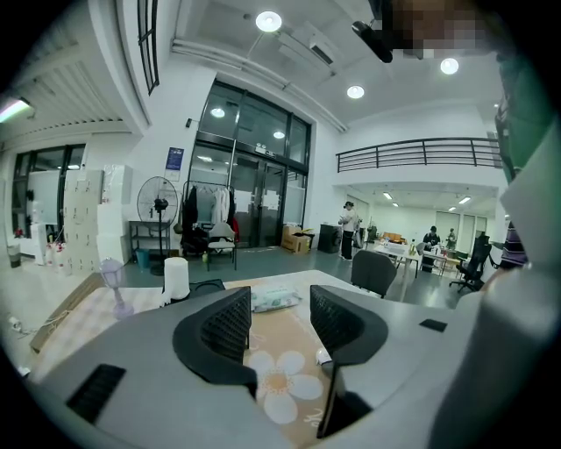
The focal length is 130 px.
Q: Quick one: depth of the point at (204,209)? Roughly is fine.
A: The camera is 2.7 m from the point at (204,209).
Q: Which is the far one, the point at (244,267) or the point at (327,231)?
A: The point at (327,231) is the farther one.
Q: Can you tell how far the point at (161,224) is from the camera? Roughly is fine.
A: Close to 1.9 m.
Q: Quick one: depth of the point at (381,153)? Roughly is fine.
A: I'd estimate 3.6 m.
